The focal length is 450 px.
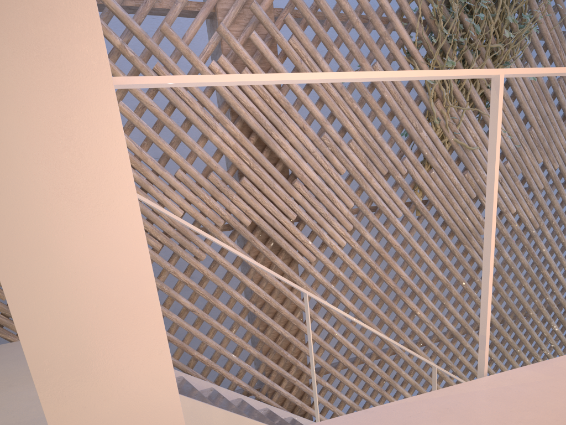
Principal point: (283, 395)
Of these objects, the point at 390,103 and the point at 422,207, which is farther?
the point at 422,207

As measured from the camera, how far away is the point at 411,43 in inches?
80.5

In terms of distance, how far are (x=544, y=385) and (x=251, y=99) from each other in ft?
5.45

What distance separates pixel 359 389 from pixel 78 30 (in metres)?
2.17

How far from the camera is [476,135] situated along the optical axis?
2.35 m

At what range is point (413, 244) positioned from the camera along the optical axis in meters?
2.37

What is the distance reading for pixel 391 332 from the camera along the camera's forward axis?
2.53 m

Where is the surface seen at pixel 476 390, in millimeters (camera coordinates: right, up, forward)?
(338, 9, 794)

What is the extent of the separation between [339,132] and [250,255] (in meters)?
0.69

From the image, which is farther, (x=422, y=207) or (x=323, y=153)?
(x=422, y=207)

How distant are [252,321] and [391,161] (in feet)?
3.35

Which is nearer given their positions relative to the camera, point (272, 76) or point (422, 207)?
point (272, 76)

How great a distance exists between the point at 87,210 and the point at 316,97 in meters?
3.53

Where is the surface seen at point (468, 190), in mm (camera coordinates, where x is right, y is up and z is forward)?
(992, 1098, 2433)

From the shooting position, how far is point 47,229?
1.49ft

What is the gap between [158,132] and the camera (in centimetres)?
174

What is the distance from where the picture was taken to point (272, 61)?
1.80m

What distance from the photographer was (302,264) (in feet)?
6.92

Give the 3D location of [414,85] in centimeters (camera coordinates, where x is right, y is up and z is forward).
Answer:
(61, 144, 212)

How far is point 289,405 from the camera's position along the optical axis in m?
2.40

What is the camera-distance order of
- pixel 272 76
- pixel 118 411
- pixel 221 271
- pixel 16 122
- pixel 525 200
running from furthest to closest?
pixel 221 271 → pixel 525 200 → pixel 272 76 → pixel 118 411 → pixel 16 122

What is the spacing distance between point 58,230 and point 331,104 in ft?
6.24

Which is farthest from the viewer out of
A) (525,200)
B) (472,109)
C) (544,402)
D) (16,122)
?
(525,200)
